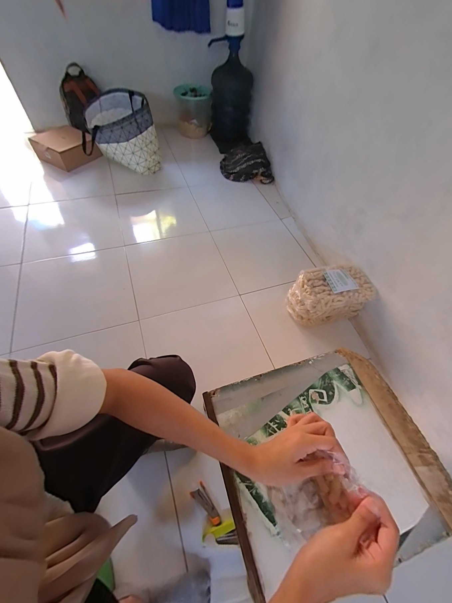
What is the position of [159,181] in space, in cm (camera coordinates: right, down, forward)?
(-37.8, -67.8, 134.1)

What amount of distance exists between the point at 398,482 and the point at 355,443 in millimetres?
103

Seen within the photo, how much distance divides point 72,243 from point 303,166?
1327 millimetres

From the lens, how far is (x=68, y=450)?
0.337 metres

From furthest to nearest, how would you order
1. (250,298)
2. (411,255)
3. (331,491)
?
(250,298) > (411,255) > (331,491)

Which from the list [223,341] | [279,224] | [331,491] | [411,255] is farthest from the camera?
[279,224]

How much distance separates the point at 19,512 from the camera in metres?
0.194

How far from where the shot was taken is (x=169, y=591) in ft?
1.596

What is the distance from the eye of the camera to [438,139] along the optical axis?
23.30 inches

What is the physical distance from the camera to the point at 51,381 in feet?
0.788

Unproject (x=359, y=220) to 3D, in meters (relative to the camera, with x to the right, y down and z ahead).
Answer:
(0.484, -0.294, 0.856)

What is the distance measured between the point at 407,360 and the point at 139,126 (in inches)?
64.07

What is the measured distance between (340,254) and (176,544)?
1040 mm

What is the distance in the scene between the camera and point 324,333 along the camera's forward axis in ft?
3.249

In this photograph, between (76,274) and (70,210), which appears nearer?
(76,274)

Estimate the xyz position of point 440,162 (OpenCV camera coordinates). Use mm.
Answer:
(535, -348, 591)

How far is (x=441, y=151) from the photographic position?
0.589 m

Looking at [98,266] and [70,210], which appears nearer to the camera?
[98,266]

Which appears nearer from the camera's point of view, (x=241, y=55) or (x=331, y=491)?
(x=331, y=491)

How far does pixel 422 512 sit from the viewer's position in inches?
18.77

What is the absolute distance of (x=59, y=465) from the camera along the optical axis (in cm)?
32.9

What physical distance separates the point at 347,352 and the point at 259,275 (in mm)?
701

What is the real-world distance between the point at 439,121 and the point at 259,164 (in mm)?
978
